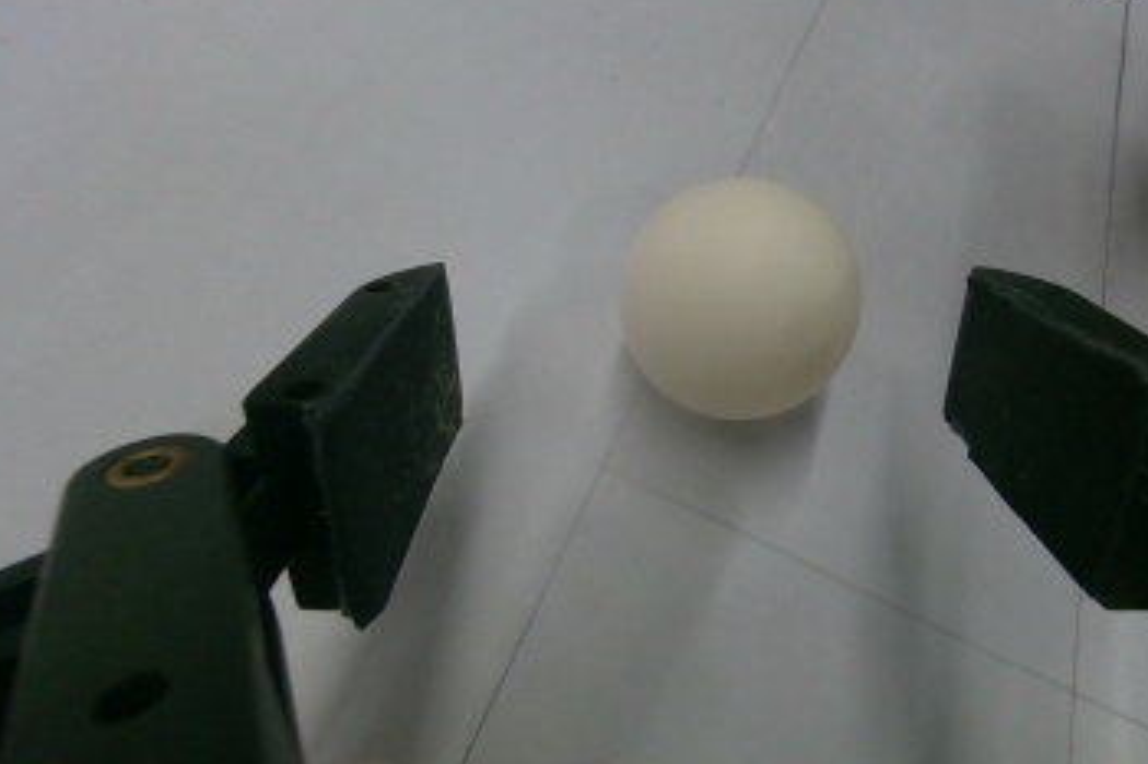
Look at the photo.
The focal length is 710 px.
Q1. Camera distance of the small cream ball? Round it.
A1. 10 cm

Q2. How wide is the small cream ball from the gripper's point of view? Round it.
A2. 4 cm

